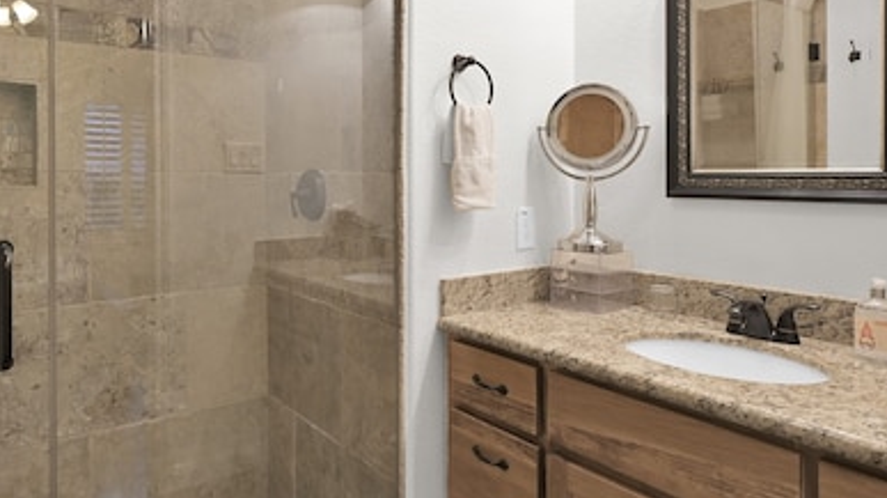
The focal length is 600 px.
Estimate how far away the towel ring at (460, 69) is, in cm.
168.8
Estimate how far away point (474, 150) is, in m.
1.627
